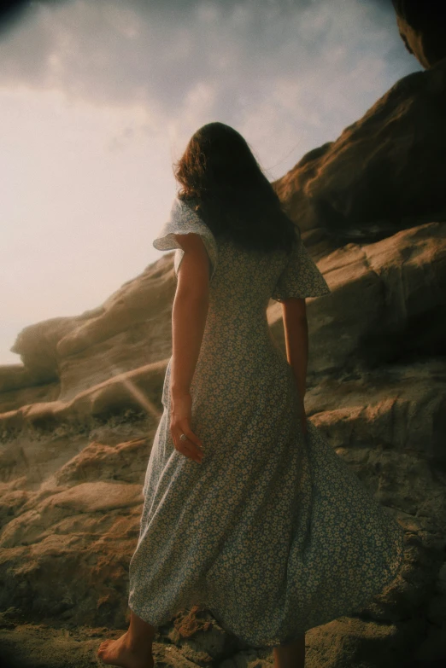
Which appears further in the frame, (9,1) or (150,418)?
(150,418)

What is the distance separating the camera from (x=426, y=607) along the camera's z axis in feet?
6.71

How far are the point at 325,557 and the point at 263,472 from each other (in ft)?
1.10

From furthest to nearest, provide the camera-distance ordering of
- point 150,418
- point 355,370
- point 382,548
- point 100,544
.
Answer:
point 150,418, point 355,370, point 100,544, point 382,548

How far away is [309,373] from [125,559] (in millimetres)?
2110

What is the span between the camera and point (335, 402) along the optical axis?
11.0 feet

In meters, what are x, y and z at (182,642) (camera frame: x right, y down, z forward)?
(-0.21, 1.57, 2.12)

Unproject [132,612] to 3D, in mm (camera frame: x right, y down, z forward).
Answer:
(-355, 1096, 1637)

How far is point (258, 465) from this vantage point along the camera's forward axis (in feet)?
4.99

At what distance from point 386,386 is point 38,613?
9.10 feet

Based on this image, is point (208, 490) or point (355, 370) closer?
point (208, 490)

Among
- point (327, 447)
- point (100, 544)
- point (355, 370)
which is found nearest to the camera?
point (327, 447)

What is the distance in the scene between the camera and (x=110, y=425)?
15.6ft

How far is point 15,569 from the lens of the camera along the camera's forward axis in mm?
2844

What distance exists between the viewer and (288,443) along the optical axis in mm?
1600

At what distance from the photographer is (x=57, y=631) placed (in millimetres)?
2352

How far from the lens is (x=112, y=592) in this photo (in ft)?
8.07

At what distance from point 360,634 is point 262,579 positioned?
2.94ft

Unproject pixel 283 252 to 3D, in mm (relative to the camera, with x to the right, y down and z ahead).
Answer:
(266, -362, 1837)

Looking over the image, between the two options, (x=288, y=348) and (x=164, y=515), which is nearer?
(x=164, y=515)

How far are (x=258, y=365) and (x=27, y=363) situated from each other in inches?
290

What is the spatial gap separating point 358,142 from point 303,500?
15.2 ft

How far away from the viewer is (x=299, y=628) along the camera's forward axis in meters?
1.41
